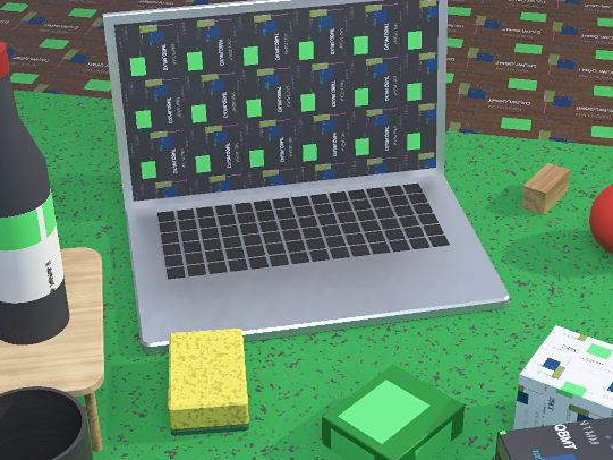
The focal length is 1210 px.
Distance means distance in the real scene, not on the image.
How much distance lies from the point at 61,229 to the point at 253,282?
22.0cm

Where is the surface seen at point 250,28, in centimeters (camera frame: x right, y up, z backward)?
(-5.2, 18.7, -112.7)

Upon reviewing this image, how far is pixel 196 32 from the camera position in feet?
3.670

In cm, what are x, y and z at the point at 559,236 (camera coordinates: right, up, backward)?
(24.2, -0.6, -116.1)

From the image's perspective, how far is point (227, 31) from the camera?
1.124m

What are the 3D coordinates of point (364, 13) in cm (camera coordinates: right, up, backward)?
(5.4, 20.4, -114.0)

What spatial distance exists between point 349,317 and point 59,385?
27.4 cm

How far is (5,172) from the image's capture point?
0.836 metres

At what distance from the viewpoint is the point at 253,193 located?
3.956 ft

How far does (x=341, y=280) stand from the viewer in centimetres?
108.7

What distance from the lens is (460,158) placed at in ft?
4.218

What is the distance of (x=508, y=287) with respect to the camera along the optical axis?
1095 mm

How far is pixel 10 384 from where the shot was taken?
87.8cm

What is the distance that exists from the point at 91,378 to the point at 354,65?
1.434 feet

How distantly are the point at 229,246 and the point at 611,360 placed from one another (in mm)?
387

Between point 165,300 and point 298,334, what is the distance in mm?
123

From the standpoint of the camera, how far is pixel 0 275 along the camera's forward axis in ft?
2.887
